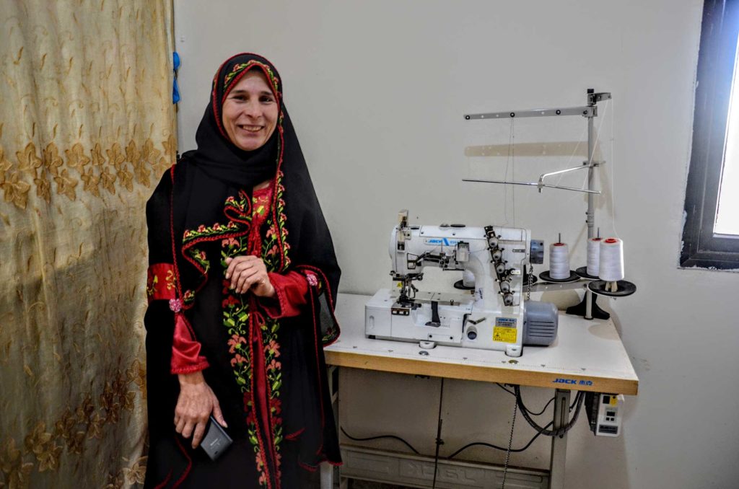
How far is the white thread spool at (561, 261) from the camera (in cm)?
175.0
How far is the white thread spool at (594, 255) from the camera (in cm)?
171.6
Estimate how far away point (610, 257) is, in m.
1.623
